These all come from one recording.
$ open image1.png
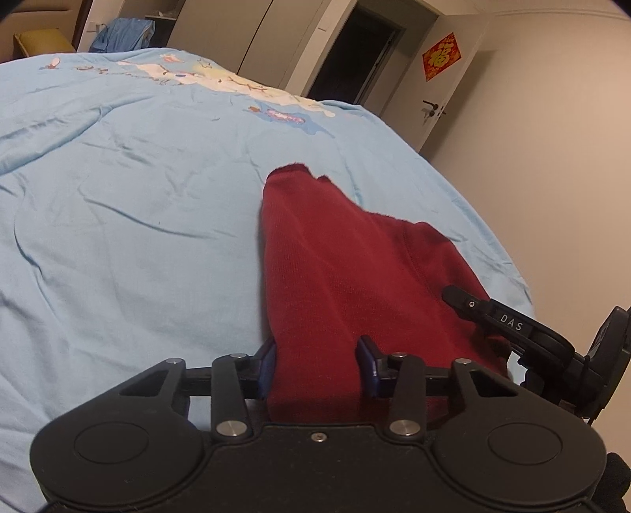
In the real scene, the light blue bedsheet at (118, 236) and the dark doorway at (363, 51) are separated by 451.3 cm, point to point.
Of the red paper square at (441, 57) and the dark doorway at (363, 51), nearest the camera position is the red paper square.
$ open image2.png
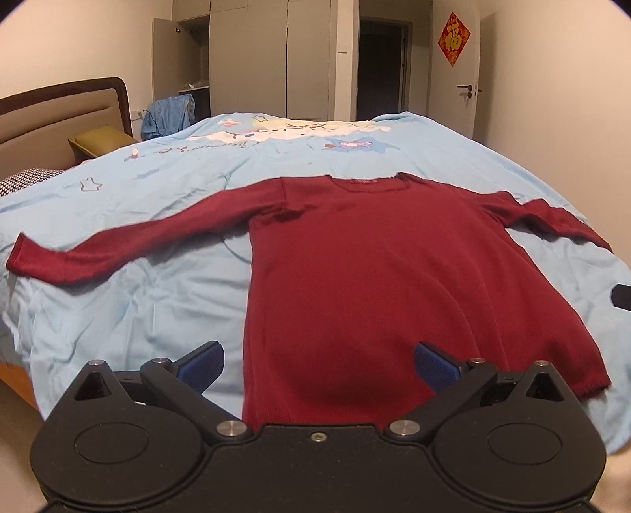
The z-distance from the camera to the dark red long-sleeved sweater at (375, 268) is 30.4 cm.
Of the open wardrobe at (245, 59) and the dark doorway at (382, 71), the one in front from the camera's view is the open wardrobe.
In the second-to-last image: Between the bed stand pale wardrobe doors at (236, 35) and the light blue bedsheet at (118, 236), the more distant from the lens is the bed stand pale wardrobe doors.
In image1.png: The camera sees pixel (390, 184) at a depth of 58.7 cm.
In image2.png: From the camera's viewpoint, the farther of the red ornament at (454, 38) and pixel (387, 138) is the red ornament at (454, 38).
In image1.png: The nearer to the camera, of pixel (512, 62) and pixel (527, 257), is pixel (527, 257).
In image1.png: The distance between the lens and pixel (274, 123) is 63.1 cm.
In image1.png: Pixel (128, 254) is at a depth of 18.0 cm.
